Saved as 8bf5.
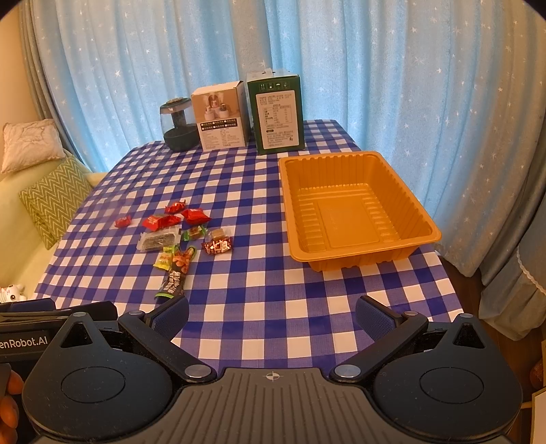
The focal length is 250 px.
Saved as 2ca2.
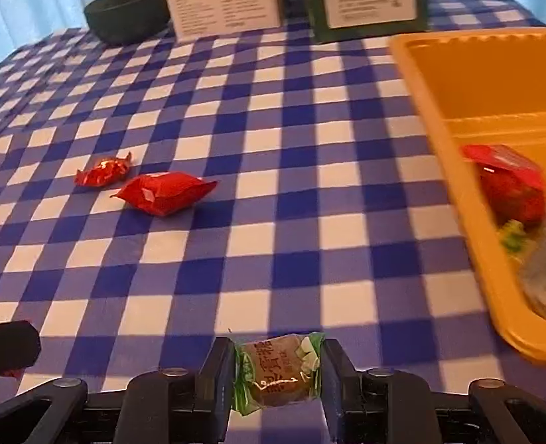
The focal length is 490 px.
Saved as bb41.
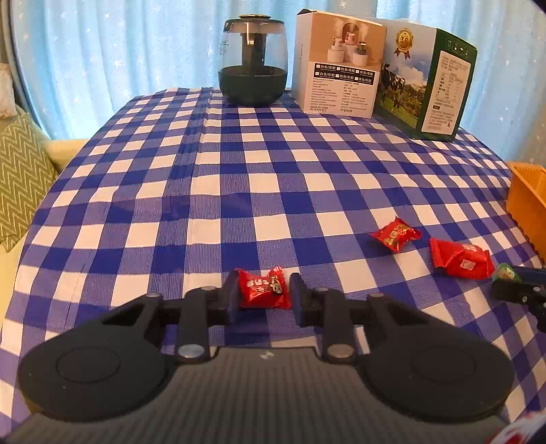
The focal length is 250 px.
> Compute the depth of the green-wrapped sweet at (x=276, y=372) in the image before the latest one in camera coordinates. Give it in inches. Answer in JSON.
{"value_in": 5.0}
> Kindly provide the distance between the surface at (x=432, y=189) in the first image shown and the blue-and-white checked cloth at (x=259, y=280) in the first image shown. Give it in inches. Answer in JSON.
{"value_in": 37.1}
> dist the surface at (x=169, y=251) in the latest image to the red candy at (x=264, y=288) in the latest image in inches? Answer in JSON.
{"value_in": 3.5}
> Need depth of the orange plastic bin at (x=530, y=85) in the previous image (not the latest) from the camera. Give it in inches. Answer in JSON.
{"value_in": 13.4}
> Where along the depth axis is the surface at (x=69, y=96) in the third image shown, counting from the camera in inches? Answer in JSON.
{"value_in": 27.8}
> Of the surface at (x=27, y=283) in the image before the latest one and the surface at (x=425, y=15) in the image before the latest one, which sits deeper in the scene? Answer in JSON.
{"value": "surface at (x=425, y=15) in the image before the latest one"}
